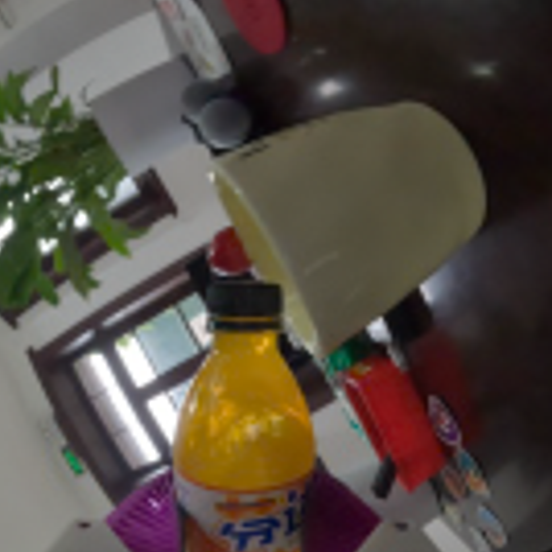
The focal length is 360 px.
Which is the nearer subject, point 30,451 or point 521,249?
point 521,249

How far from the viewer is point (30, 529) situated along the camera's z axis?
1.924m

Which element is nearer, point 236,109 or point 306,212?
point 306,212

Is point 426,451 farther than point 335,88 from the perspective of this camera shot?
Yes

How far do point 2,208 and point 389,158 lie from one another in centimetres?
62.5

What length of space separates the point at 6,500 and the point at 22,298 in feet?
9.368

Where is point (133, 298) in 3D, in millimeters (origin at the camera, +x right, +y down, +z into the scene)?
(-1293, 185, 3109)

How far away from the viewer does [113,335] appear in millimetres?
3443

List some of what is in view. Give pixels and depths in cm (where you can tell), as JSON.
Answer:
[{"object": "pale yellow cup", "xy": [356, 203], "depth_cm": 11.3}, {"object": "green plant", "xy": [35, 187]}]

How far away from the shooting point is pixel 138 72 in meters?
1.131

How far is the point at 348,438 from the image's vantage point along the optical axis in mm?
3241

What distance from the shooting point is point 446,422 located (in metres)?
0.287

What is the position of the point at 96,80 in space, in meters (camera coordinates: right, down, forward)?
(-0.614, -0.737, 1.038)

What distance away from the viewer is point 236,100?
0.331 m

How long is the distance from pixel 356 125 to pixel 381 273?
0.056m

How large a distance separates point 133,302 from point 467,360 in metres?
3.265

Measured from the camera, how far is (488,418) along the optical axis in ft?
0.678

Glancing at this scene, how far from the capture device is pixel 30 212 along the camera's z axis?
48.6cm
